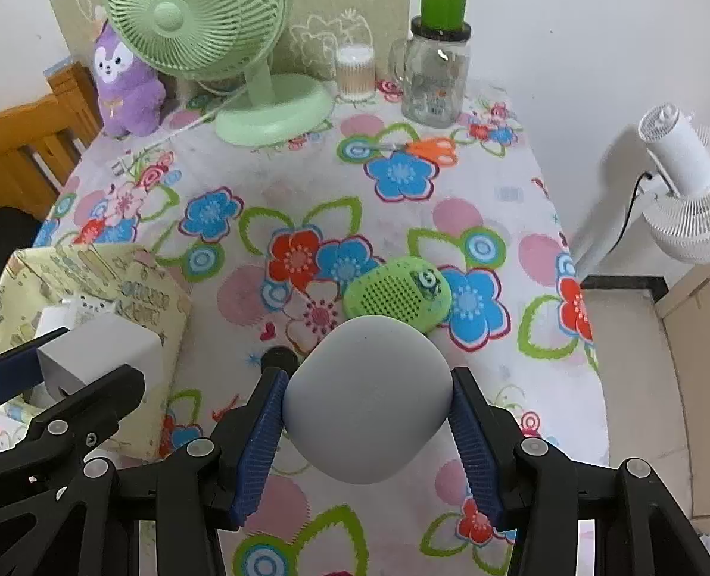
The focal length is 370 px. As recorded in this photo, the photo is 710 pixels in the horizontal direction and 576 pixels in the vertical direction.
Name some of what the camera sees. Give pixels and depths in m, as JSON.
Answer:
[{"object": "grey rounded speaker", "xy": [367, 400], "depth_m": 0.106}, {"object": "box", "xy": [154, 293], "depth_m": 0.262}]

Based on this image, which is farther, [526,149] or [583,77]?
[583,77]

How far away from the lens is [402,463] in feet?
0.341

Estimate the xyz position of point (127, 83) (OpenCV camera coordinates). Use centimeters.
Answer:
(-34.7, -30.6, 41.0)

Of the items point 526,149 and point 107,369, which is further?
point 526,149

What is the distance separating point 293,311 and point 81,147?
0.712 metres

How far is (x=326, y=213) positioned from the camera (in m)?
0.378

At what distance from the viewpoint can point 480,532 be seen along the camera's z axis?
0.222m

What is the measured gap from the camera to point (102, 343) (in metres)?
0.123

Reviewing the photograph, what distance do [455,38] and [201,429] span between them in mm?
473

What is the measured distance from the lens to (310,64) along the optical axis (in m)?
0.507

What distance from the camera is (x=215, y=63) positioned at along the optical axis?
31.3cm

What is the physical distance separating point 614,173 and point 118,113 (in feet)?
3.213

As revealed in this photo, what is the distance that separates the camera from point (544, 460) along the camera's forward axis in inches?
2.69

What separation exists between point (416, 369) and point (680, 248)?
0.629 meters

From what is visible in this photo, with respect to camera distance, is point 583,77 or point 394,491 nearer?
point 394,491

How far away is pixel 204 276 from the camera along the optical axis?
1.132 ft

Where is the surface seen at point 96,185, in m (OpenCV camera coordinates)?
(-0.393, -0.153, 0.438)
